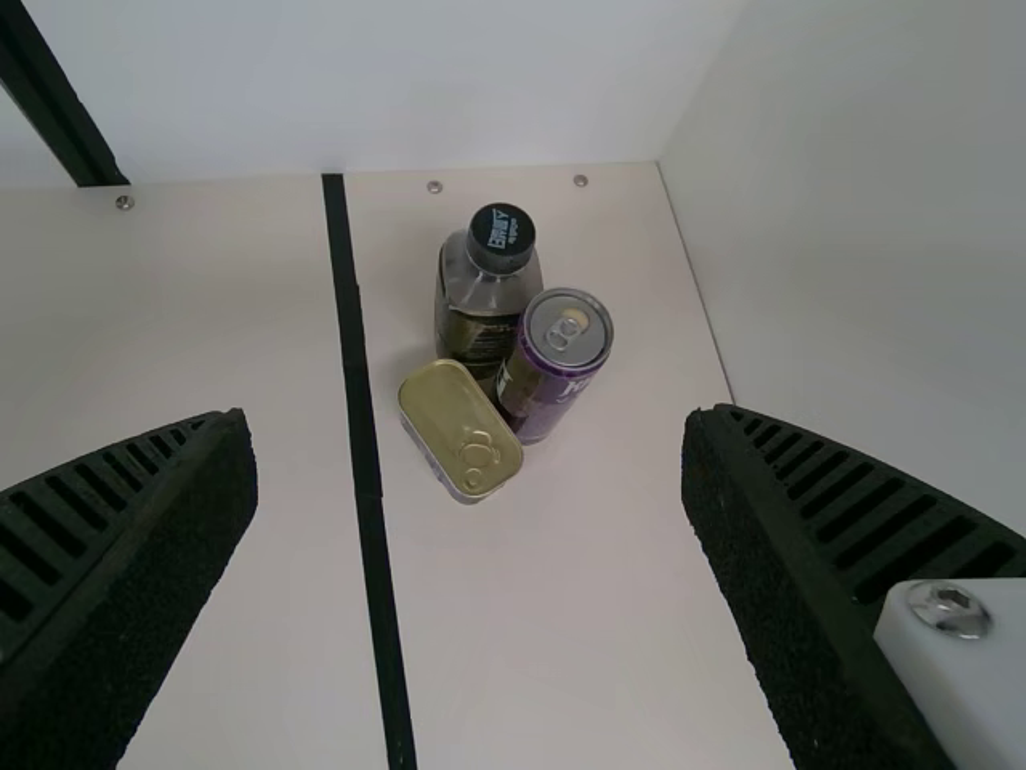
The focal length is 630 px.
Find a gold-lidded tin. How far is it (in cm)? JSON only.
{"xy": [472, 449], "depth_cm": 43.9}
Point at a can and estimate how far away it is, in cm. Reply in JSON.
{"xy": [565, 337], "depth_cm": 36.6}
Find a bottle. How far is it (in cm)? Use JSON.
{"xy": [489, 271], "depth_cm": 37.8}
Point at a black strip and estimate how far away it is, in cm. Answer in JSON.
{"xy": [34, 79], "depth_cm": 42.0}
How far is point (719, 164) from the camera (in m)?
0.533
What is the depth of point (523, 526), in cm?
47.2
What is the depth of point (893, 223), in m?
0.371
